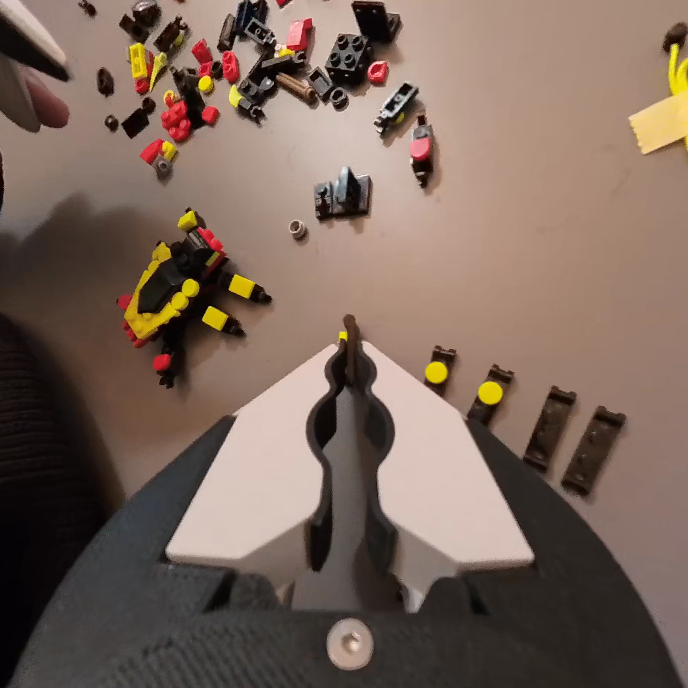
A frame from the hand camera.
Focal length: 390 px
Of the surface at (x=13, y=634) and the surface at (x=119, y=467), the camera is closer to the surface at (x=13, y=634).
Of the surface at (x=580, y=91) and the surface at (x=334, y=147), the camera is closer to the surface at (x=580, y=91).
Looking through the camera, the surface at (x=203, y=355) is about 194 mm away.
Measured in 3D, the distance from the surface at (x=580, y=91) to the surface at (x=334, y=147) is 98 mm.
